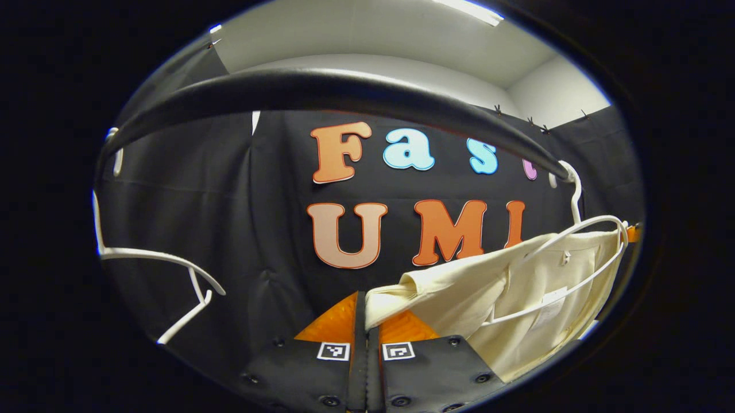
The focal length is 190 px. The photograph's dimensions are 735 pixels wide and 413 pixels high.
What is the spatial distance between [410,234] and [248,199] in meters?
0.730

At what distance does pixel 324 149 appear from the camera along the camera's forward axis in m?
0.791

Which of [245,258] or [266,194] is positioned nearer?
[245,258]

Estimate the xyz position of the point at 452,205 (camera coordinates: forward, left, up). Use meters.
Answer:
(0.768, -0.391, 0.015)

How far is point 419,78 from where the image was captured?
1.042m

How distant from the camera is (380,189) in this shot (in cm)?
77.8

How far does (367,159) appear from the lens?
79.8cm

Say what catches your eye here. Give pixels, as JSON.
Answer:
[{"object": "empty white hanger", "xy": [139, 253]}, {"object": "black rail", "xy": [321, 92]}, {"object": "cream garment", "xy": [516, 299]}]

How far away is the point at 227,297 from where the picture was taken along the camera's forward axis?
45.8cm

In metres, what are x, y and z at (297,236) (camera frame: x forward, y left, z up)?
(0.792, 0.319, -0.146)

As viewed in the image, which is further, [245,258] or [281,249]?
[281,249]

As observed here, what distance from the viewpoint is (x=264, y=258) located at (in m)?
0.705

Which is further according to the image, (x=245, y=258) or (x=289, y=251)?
(x=289, y=251)

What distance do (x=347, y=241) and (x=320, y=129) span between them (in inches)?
24.51

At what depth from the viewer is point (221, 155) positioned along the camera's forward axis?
0.543 metres

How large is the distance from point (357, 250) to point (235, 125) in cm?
88.4

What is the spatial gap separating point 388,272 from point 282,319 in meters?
0.580

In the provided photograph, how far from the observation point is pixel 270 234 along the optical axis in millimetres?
746
